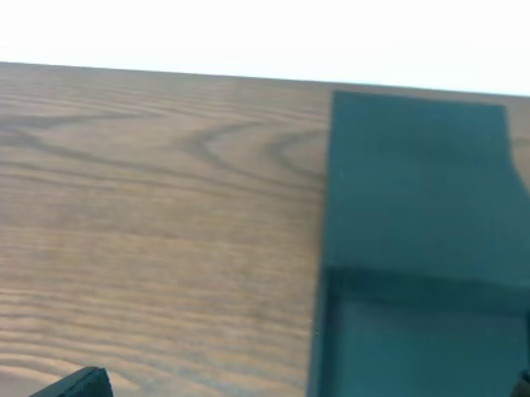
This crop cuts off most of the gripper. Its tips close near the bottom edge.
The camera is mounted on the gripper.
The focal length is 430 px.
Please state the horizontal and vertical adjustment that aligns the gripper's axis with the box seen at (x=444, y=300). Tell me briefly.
It's 121 millimeters right and 143 millimeters down.
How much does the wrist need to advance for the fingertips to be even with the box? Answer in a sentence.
The box lies ahead of the gripper tips, along the gripper axis, by 248 millimeters.
